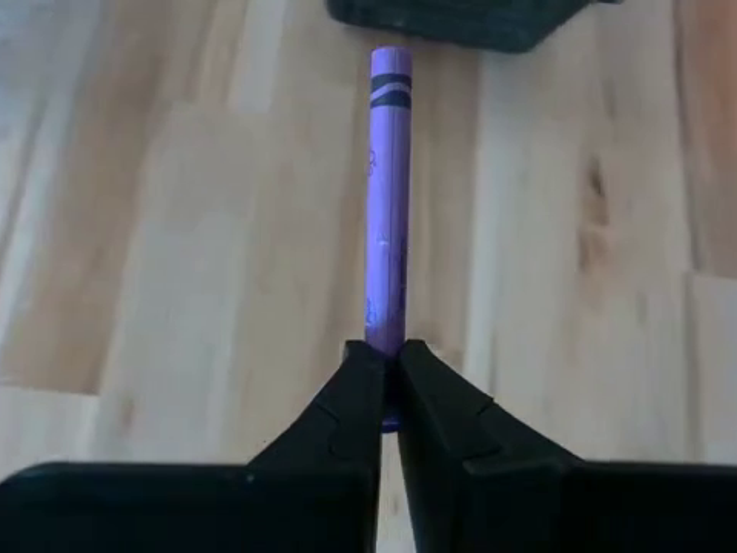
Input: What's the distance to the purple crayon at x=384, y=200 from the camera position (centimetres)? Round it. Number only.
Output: 10
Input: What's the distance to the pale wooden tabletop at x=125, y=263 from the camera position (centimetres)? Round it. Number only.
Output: 18
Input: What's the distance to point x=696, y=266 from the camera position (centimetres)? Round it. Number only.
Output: 21
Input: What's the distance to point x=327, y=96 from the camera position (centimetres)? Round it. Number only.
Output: 21
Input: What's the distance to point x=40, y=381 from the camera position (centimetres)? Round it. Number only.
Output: 17
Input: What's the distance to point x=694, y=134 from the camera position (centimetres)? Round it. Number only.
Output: 23
